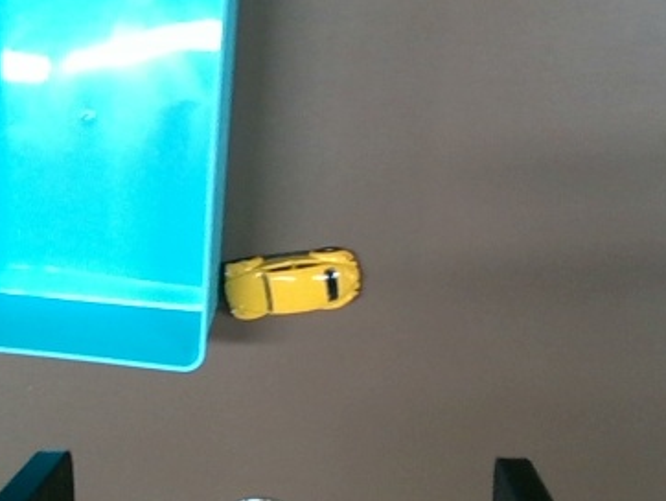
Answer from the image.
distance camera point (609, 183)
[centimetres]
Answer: Roughly 56.2 cm from the viewpoint.
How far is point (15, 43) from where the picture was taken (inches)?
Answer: Roughly 21.5 in from the viewpoint.
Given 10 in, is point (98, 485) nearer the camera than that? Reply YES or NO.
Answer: NO
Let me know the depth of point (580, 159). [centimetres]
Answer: Approximately 55.8 cm.
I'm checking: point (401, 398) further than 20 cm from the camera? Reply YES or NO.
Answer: YES
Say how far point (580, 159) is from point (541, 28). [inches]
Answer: Looks like 4.2 in.
